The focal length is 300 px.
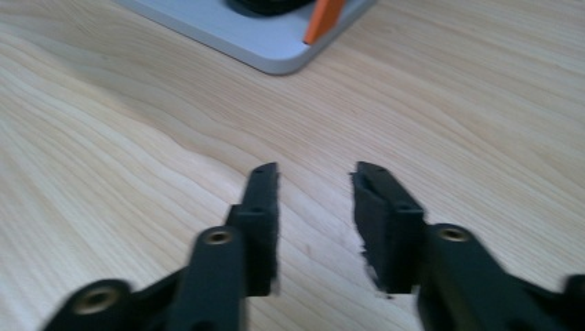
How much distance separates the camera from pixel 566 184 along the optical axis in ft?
0.561

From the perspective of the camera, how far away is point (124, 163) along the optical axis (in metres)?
0.174

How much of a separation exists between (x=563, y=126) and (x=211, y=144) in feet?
0.752

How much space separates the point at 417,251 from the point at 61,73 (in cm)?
26.2

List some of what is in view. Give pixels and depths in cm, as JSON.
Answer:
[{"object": "orange post", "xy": [324, 17], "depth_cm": 21.4}]

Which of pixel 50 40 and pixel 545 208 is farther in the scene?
pixel 50 40

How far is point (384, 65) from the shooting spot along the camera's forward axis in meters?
0.229

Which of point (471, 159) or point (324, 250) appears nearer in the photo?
point (324, 250)

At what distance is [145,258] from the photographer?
0.143m

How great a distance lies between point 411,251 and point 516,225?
0.120 metres

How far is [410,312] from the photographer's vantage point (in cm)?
13.1

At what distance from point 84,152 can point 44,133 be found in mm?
34

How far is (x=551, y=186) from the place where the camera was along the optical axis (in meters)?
0.170

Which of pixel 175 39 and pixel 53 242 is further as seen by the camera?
pixel 175 39

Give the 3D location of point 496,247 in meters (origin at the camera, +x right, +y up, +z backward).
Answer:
(0.103, -0.041, -0.149)

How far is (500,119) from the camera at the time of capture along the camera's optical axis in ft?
0.653

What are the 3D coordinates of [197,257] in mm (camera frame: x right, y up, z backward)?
(-19, -19, -62)

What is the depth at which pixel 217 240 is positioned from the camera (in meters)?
0.070
